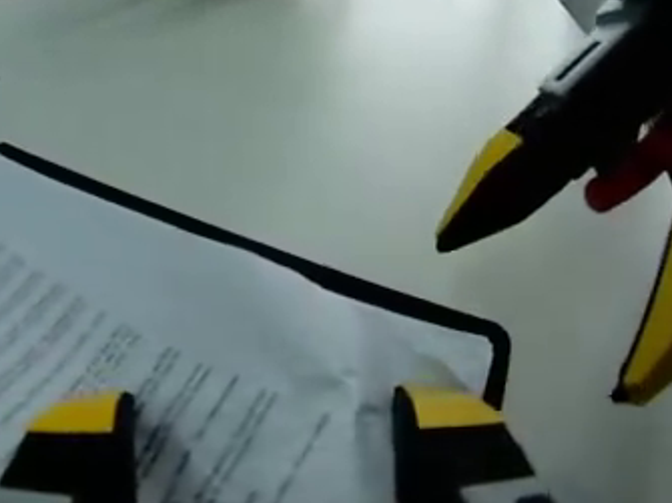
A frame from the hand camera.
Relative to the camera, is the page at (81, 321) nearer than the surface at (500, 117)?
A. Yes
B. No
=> A
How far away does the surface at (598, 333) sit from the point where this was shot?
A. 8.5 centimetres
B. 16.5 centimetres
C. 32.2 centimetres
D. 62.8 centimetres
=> B
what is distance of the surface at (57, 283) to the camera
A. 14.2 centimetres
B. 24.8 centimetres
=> A
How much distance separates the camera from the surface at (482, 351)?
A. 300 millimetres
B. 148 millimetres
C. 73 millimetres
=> B
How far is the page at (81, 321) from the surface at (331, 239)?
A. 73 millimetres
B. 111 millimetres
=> B
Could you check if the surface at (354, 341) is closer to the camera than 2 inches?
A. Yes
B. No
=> B
